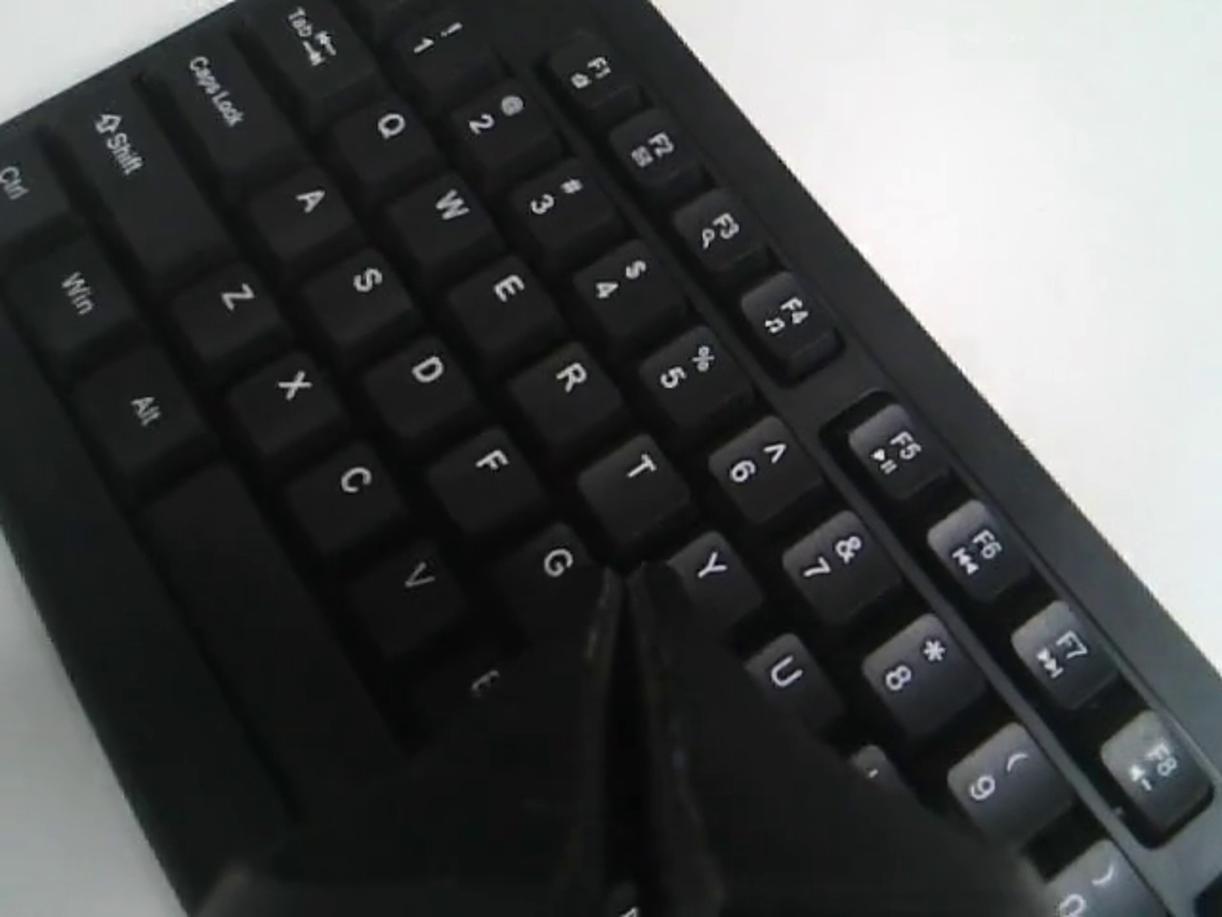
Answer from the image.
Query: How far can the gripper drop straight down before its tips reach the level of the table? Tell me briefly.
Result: The drop is 4.0 cm.
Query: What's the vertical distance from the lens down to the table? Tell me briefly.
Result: The camera is at 16.5 cm.
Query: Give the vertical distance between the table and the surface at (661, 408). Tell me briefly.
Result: Its height is 2.1 cm.
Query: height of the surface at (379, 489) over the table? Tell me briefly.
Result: Its height is 2.0 cm.
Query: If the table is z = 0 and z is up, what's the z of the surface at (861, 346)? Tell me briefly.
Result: It's 1.9 cm up.
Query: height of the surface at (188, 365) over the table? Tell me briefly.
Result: Its height is 1.8 cm.
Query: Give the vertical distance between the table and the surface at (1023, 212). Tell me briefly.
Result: It's 0.0 cm up.
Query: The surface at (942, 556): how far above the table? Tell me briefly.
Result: It's 2.2 cm up.
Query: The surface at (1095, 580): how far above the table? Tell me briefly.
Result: It's 1.9 cm up.
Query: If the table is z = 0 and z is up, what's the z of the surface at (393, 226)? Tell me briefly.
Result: It's 2.0 cm up.
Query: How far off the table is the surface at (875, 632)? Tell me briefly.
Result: Its height is 2.0 cm.
